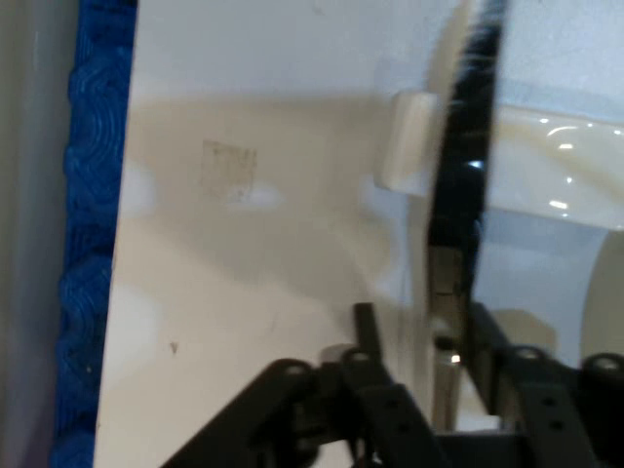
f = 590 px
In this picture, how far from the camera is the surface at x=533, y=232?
From where the picture was taken, the surface at x=533, y=232 is about 20.1 cm away.
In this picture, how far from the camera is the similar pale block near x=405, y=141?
From where the picture was taken, the similar pale block near x=405, y=141 is about 18.5 cm away.
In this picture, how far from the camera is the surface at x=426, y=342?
From where the picture was taken, the surface at x=426, y=342 is about 21.4 cm away.
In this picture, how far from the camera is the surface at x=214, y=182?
From where the picture was taken, the surface at x=214, y=182 is about 21.1 cm away.
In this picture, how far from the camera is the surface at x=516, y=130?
From where the picture was taken, the surface at x=516, y=130 is about 18.6 cm away.
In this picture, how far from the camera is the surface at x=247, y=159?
From where the picture was taken, the surface at x=247, y=159 is about 20.7 cm away.
